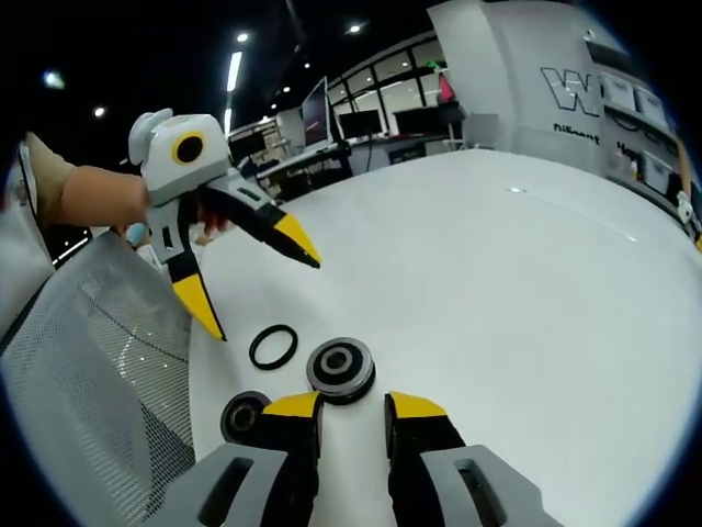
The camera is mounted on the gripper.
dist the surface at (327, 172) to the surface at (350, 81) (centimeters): 230
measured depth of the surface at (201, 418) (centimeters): 13
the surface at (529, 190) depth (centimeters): 34
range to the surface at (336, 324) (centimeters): 19
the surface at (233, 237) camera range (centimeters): 47
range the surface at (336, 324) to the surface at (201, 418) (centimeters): 14
